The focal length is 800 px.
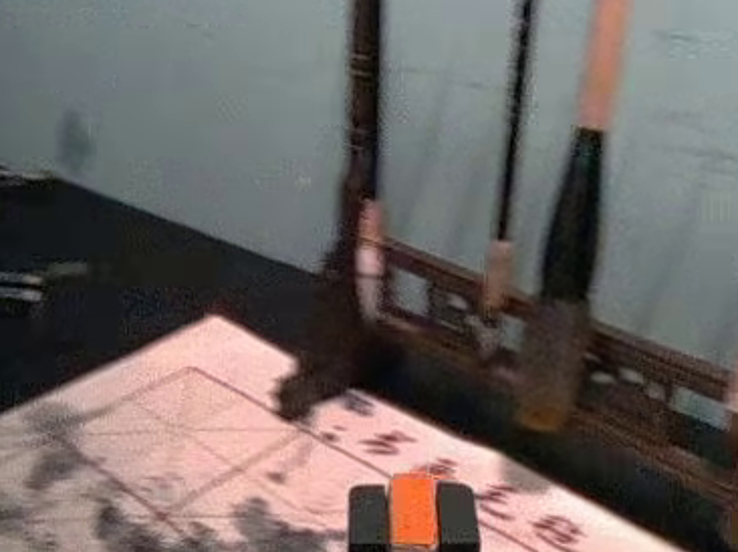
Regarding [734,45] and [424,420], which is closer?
[734,45]

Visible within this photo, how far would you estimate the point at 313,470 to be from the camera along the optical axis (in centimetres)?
42.7

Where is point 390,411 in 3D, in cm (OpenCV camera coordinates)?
(1.3, 8.1, 47.6)

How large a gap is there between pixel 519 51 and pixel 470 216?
215 millimetres

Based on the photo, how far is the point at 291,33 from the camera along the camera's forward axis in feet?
1.96

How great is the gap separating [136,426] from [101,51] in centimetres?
44.0

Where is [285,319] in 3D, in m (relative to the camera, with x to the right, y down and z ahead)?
(-0.061, 0.031, 0.581)

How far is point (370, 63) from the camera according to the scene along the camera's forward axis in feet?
1.27

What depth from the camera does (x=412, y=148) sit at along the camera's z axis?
21.93 inches

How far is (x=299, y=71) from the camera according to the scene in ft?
1.98

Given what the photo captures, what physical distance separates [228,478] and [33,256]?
34.8 centimetres

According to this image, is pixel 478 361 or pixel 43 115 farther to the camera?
pixel 43 115

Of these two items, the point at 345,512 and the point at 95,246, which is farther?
the point at 95,246

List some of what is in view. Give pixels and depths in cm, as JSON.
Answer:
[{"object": "block", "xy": [416, 536], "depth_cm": 14.5}]

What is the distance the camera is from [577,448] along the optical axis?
44.5cm

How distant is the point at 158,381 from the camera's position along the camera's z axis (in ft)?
1.65

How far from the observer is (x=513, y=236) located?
0.53 metres

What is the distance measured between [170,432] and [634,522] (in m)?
0.25
